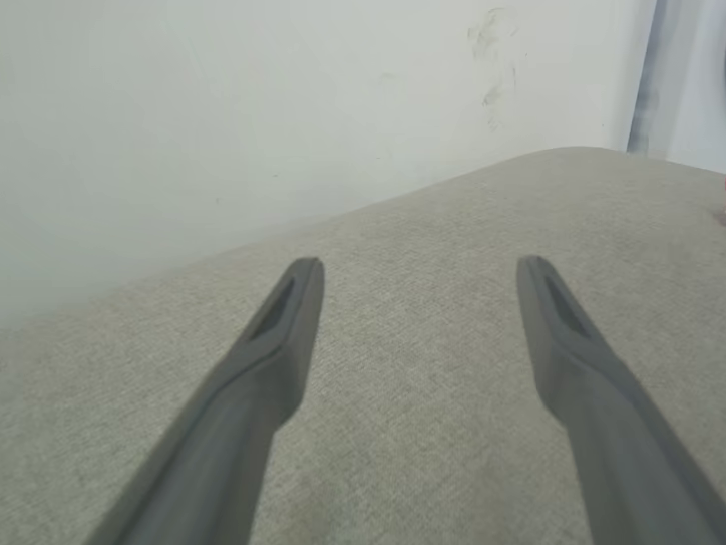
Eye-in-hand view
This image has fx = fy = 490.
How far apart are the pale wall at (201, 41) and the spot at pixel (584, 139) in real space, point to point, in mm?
743

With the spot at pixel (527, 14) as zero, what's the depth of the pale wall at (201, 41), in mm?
-231

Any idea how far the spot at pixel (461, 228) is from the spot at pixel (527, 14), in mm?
533

